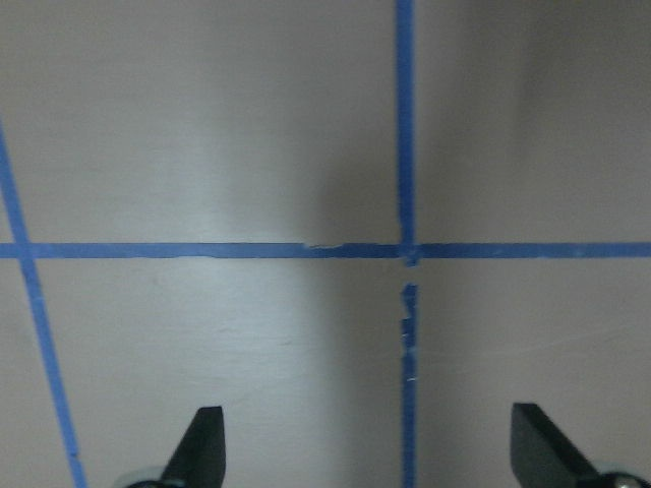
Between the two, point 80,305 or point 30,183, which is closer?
point 30,183

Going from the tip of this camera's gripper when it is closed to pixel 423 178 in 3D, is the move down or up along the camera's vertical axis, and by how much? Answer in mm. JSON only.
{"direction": "up", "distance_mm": 95}

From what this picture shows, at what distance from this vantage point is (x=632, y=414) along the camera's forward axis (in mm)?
312

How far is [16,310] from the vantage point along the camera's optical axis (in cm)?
29.0

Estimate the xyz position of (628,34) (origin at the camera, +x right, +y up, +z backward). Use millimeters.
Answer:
(152, 107, -238)

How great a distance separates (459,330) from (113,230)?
217 mm

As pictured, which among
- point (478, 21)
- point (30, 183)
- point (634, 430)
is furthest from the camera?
point (634, 430)

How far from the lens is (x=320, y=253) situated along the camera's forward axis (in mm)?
277

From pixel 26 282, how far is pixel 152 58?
15.6 centimetres

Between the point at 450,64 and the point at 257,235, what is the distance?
5.51 inches

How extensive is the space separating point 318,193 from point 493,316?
132 mm

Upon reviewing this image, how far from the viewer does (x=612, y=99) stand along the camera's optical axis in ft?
0.82

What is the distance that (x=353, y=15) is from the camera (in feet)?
0.78

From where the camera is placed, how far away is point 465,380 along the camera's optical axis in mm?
305

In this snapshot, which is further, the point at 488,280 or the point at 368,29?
the point at 488,280

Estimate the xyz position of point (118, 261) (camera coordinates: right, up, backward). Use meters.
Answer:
(-0.126, -0.011, -0.280)

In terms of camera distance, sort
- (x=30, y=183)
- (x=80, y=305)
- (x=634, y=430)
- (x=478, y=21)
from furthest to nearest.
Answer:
(x=634, y=430) → (x=80, y=305) → (x=30, y=183) → (x=478, y=21)

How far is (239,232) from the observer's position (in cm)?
27.4

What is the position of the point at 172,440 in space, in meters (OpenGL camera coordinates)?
(-0.108, -0.135, -0.321)

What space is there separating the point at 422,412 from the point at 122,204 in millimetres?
229

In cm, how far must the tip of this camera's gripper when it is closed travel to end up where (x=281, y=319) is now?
13.8

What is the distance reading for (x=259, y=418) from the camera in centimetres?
31.5

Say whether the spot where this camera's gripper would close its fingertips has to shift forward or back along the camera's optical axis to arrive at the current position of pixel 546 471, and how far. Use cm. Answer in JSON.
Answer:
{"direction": "back", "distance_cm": 3.9}

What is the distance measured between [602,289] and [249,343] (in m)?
0.22

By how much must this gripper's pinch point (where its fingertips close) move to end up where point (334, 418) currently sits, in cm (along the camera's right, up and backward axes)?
(-0.9, -5.9, -15.4)

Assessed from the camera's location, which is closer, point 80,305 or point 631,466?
point 80,305

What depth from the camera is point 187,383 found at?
0.31m
